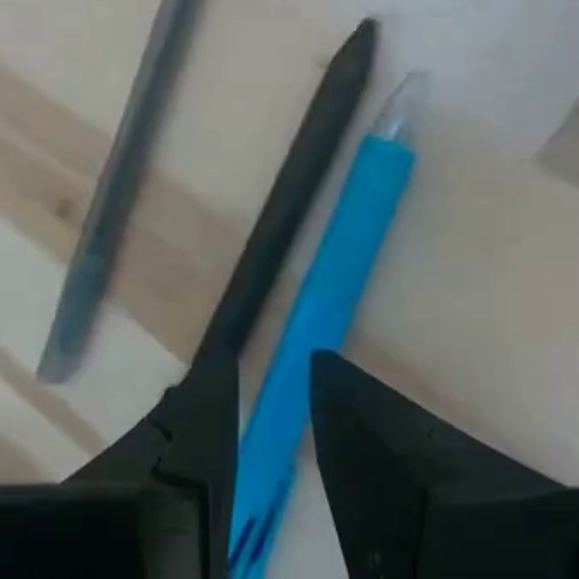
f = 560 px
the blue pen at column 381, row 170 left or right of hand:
Right.
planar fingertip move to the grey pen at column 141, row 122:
0.032 m to the left and 0.041 m up.
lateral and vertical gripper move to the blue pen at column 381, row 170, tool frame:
0.024 m to the right and 0.034 m up.
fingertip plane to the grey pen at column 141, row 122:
0.059 m.
